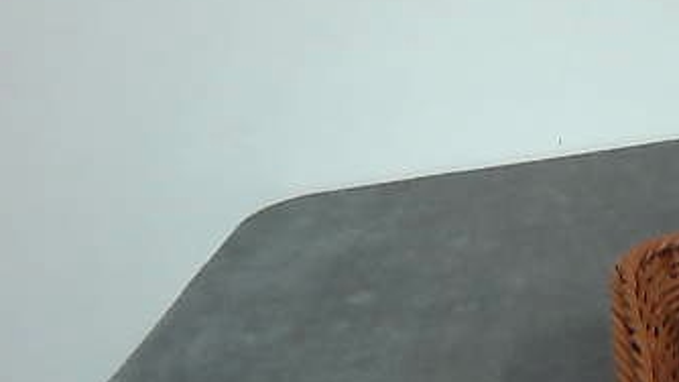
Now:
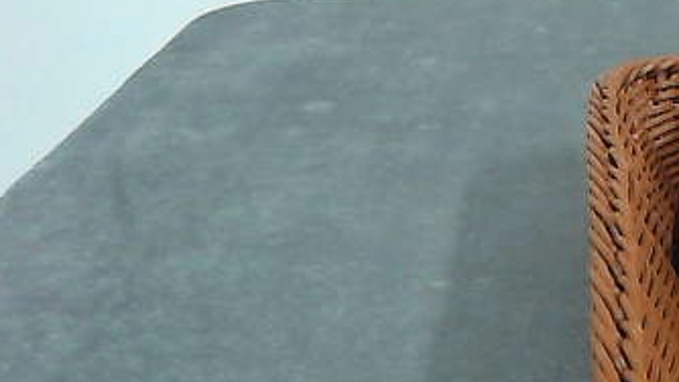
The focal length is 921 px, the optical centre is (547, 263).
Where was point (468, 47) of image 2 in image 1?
[496, 223]
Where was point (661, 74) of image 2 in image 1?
[675, 250]
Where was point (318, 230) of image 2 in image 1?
out of view
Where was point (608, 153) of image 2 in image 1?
[631, 340]
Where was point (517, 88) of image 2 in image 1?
[545, 260]
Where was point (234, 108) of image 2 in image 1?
[285, 307]
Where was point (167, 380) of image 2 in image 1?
out of view
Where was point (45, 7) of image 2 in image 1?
[106, 222]
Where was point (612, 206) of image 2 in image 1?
out of view
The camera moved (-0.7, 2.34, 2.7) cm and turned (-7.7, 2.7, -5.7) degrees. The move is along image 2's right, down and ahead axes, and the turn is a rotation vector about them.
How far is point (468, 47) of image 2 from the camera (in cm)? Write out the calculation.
Same point in image 1: (496, 223)
Lens distortion: small
Without the rotation = (496, 223) rotated by (7.7, -2.7, 5.7) degrees = (462, 90)
Parallax in y = 90 - 47 = 43 px
Pixels from centre = 90 - 263 = -173 px
Depth = (focal length · move down - pixels from centre · move ahead) / parallax = (921 · 2.34 - (-173) · 2.7) / 43 = (2155.14 - (-467.1)) / 43 = 2622.24 / 43 = 61.0 cm
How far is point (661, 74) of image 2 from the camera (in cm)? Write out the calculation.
Same point in image 1: (675, 250)
Lens distortion: small
Without the rotation = (675, 250) rotated by (7.7, -2.7, 5.7) degrees = (639, 137)
Parallax in y = 137 - 74 = 63 px
Pixels from centre = 137 - 263 = -126 px
Depth = (focal length · move down - pixels from centre · move ahead) / parallax = (921 · 2.34 - (-126) · 2.7) / 63 = (2155.14 - (-340.2)) / 63 = 2495.34 / 63 = 39.6 cm
